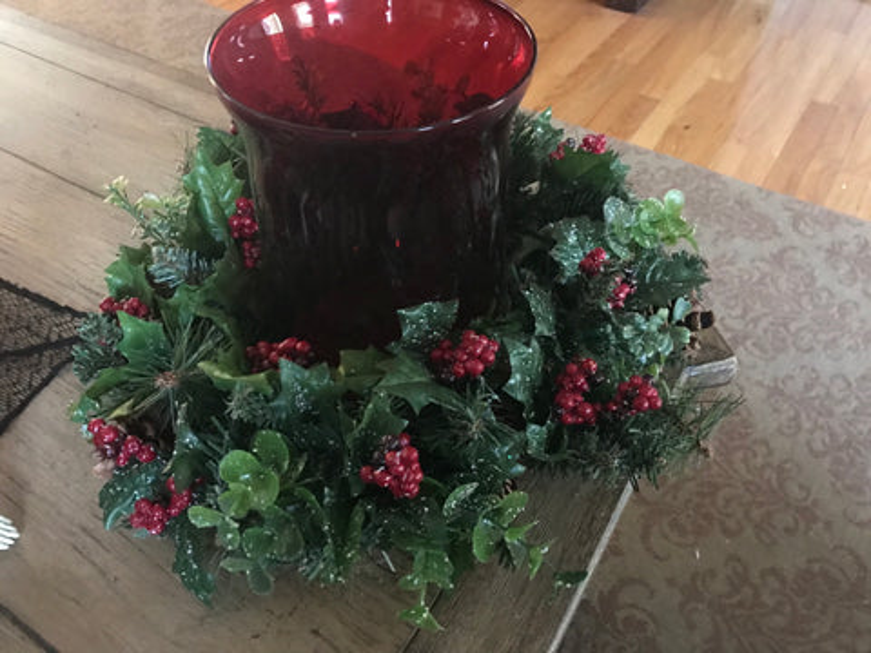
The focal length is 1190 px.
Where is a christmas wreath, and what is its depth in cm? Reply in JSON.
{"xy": [387, 407], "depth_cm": 59.9}
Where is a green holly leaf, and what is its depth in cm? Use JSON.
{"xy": [213, 196], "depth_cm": 71.1}
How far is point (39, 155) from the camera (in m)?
0.935
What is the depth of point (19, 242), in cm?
86.1
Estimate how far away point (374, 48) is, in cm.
68.2
